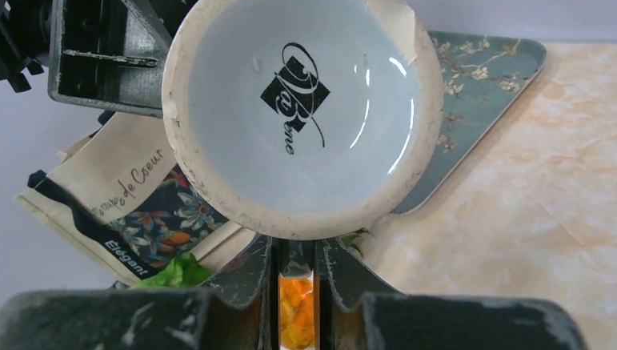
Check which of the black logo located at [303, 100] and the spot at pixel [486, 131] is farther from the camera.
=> The spot at pixel [486, 131].
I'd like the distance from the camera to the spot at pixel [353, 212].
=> 8.5 centimeters.
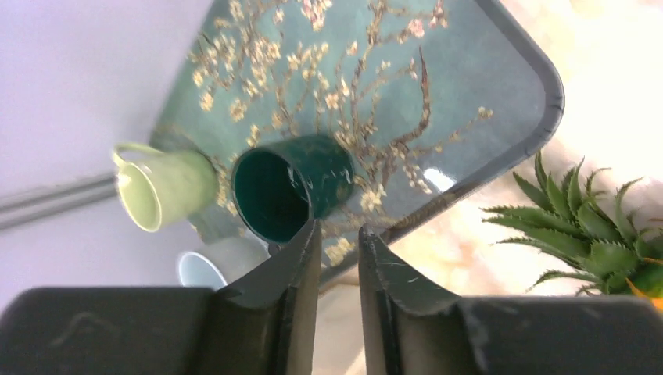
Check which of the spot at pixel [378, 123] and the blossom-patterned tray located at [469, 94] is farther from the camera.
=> The spot at pixel [378, 123].
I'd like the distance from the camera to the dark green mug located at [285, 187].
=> 33.6 centimeters.
